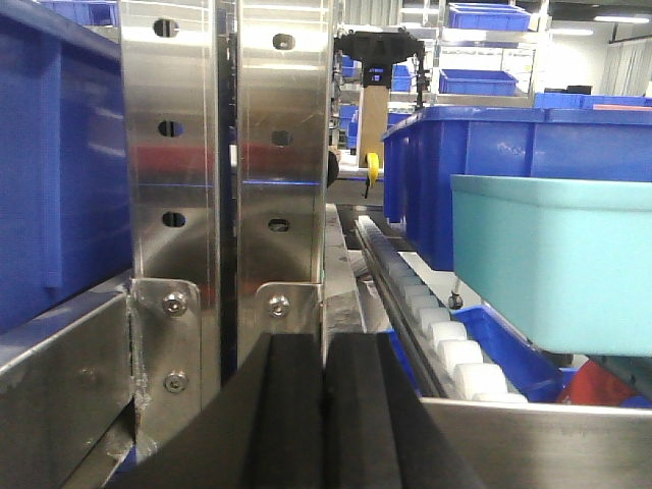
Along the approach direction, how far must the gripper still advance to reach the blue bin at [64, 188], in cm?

16.8

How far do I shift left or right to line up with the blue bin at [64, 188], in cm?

left 13.5

